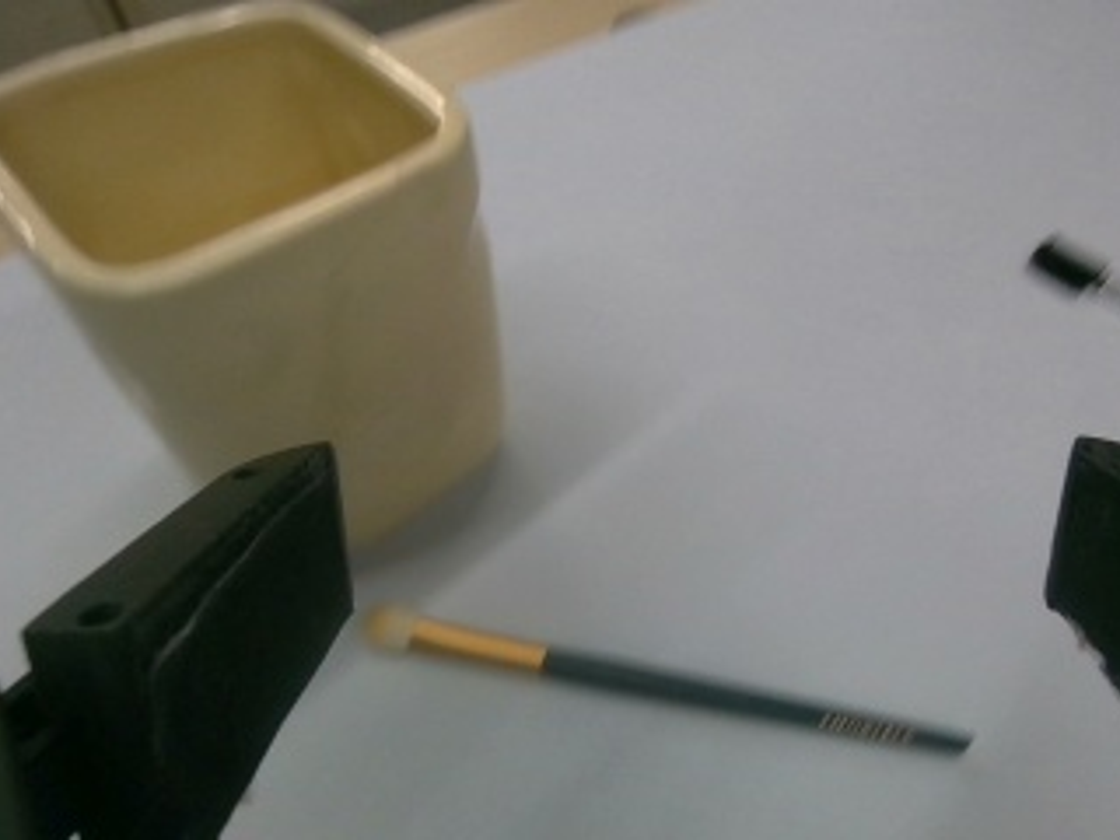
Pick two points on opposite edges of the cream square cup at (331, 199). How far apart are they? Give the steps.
Physical span: about 8.4 cm
Endpoints: (106, 366), (458, 106)
Apparent span = sqrt((458 - 106)^2 + (366 - 106)^2) = 438 px
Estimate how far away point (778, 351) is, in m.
0.27
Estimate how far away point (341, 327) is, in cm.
15.3
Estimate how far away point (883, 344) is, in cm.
27.7
